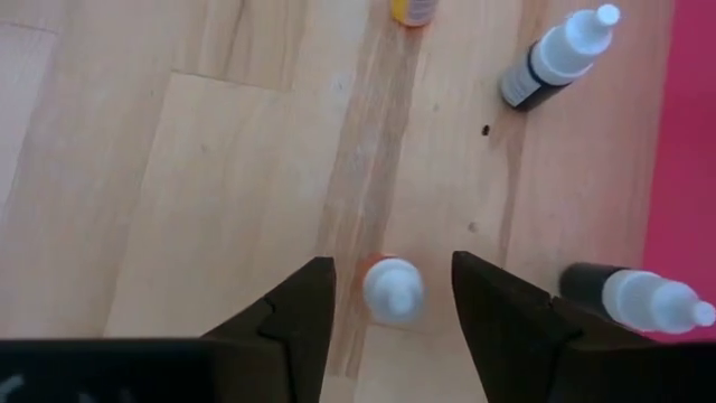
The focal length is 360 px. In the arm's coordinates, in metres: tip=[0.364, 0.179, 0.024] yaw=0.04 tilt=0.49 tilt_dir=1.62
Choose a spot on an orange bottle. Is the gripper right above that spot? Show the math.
Orange bottle: at (392, 292)
Going straight down, the gripper lands at: (394, 263)
Offset right in the picture ~ -0.002 m
Offset up in the picture ~ -0.007 m
Picture right, in the arm's axes = (cos(yaw), sin(yaw)) = (cos(0.04), sin(0.04)) = (0.999, 0.040)
Picture up, in the arm's axes = (-sin(yaw), cos(yaw)) = (-0.040, 0.999)
Move = offset right * picture right + offset up * picture up = -0.002 * (0.999, 0.040) + (-0.007) * (-0.040, 0.999) = (-0.002, -0.007) m
New position = tip + move = (0.364, 0.179) + (-0.002, -0.007) = (0.362, 0.172) m
Distance to move = sqrt((-0.002)**2 + (-0.007)**2) = 0.007 m
Lined up (within 0.02 m)? 0.007 < 0.02, so yes
